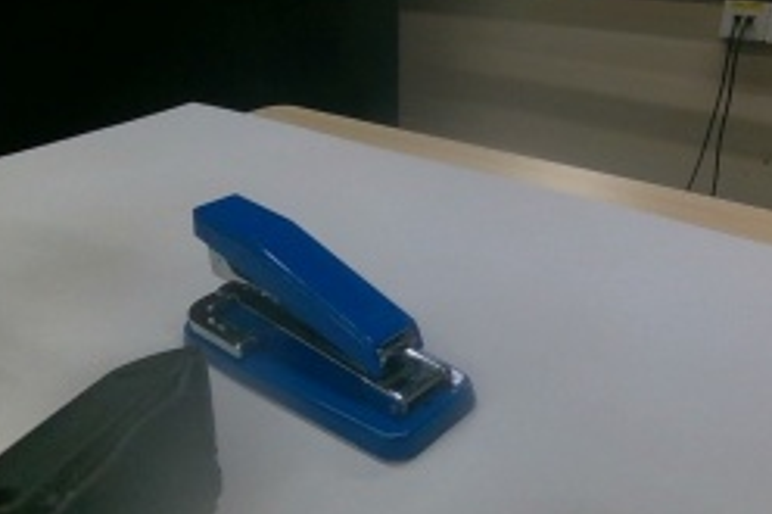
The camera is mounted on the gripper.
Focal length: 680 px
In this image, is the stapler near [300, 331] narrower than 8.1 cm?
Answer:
yes
